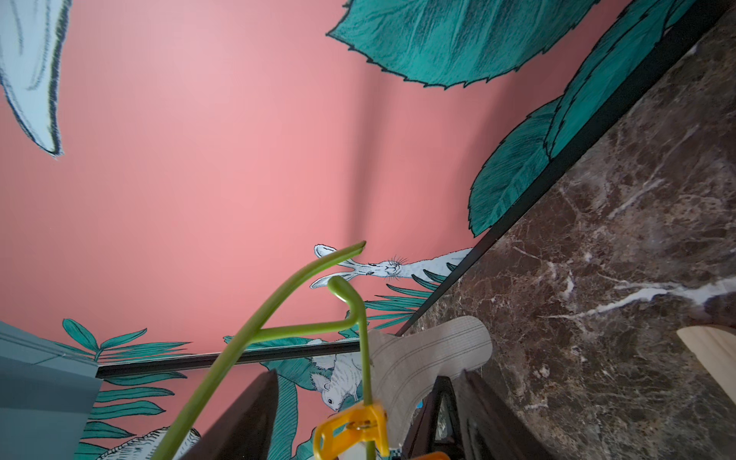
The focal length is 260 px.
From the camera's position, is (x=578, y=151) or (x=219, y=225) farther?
(x=219, y=225)

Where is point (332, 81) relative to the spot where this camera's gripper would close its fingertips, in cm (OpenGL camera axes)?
(-2.9, 17.9, -13.4)

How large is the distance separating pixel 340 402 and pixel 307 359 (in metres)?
0.176

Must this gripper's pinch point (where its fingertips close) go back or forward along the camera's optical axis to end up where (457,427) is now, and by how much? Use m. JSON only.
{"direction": "forward", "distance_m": 0.154}

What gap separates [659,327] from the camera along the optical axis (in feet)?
0.694

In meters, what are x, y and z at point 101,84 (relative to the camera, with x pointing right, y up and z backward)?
(-0.216, 0.117, -0.211)

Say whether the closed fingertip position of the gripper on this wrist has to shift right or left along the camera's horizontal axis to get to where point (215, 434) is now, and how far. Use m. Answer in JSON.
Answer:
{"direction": "left", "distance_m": 0.038}

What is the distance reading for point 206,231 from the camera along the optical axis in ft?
1.238

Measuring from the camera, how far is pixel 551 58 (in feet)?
0.759

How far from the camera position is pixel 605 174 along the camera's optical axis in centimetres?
24.9

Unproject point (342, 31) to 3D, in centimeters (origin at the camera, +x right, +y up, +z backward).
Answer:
(-1.7, 14.9, -20.0)

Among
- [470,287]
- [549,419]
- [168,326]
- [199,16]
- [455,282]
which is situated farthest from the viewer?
[168,326]

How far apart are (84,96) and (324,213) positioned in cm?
25.1

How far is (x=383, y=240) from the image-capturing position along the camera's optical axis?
17.54 inches

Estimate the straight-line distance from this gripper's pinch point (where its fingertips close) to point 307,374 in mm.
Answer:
921

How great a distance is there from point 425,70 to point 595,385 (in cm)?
33.2

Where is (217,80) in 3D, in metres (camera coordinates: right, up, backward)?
(-0.124, 0.123, -0.217)

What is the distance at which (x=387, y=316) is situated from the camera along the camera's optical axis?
2.507ft

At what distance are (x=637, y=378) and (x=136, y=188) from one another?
54.1cm

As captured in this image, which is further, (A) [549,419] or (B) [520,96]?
(A) [549,419]

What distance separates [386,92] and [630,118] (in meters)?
0.218

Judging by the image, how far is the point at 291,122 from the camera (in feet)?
0.835

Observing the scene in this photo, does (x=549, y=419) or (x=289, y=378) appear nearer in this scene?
(x=549, y=419)

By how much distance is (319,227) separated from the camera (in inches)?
15.68

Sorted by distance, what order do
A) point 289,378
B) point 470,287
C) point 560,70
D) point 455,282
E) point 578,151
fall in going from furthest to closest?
point 289,378 → point 455,282 → point 470,287 → point 578,151 → point 560,70

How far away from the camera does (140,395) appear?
0.795 m

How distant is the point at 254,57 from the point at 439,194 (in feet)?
0.863
